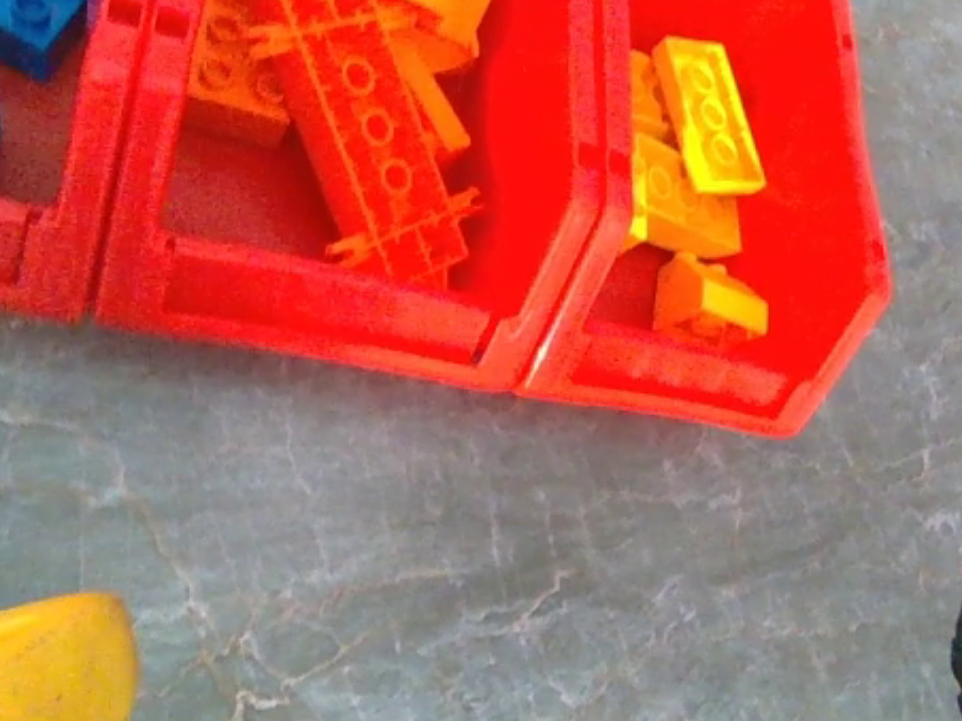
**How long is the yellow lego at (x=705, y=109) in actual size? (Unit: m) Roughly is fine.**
0.07 metres

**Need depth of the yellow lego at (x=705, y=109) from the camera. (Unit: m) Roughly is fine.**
0.33 metres

